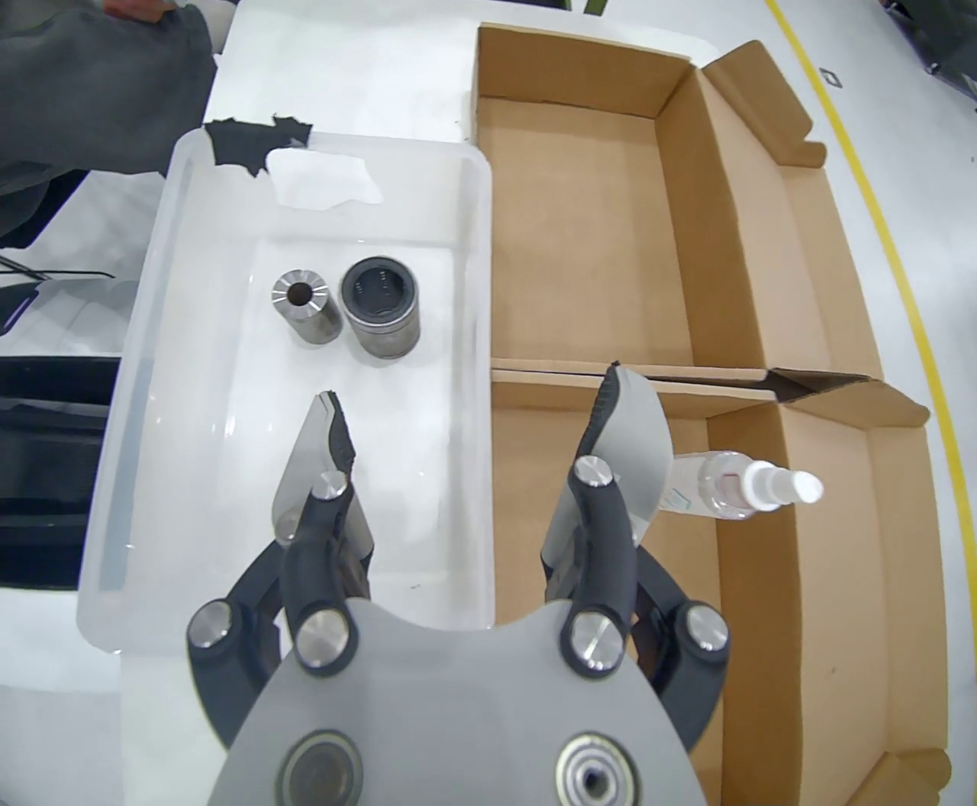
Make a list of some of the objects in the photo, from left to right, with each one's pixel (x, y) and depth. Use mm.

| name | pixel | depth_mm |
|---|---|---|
| white plastic bin | [214, 391] | 273 |
| metal cylinder | [301, 297] | 260 |
| metal cylinder | [379, 294] | 258 |
| brown cardboard box | [649, 207] | 361 |
| clear plastic spray bottle | [719, 485] | 199 |

